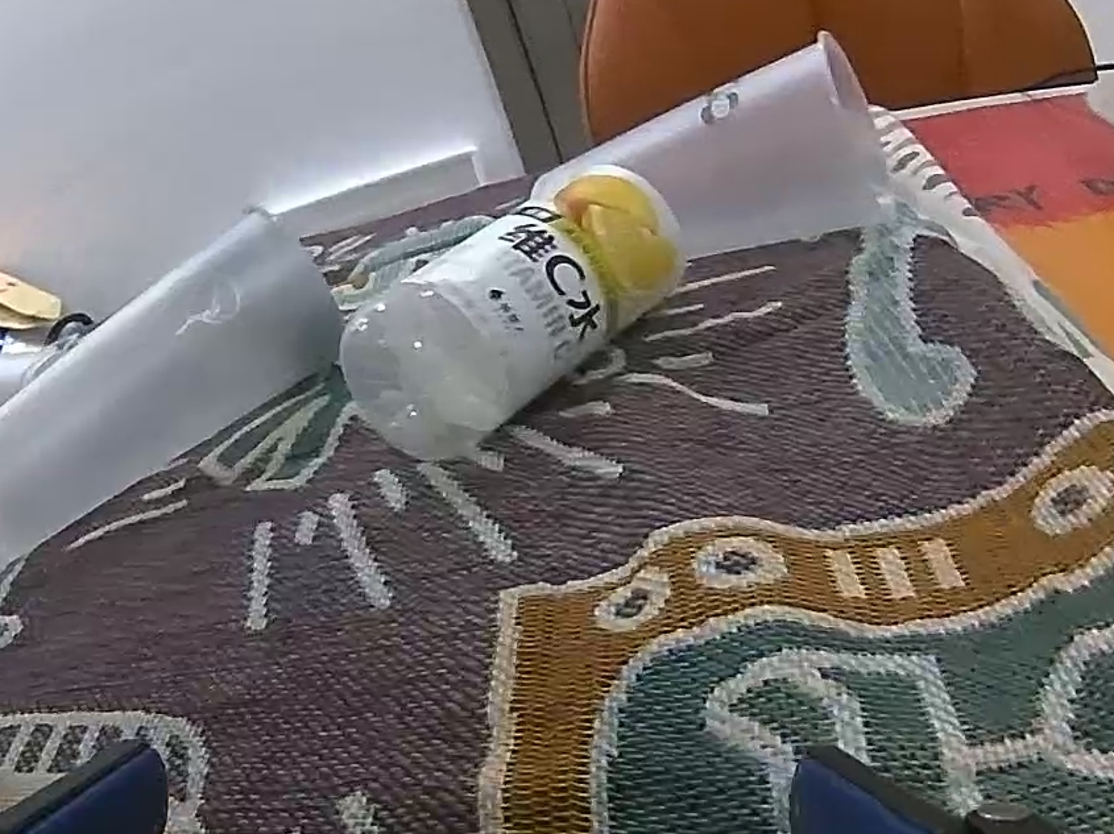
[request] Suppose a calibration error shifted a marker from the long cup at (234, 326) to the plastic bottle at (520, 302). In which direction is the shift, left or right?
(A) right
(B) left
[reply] (A) right
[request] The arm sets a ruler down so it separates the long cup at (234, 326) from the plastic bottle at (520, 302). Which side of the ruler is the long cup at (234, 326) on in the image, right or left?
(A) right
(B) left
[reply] (B) left
